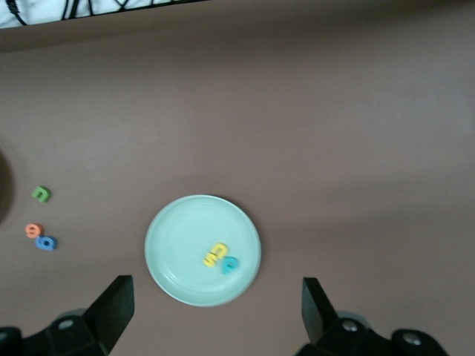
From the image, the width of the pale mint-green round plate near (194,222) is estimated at 201 millimetres.
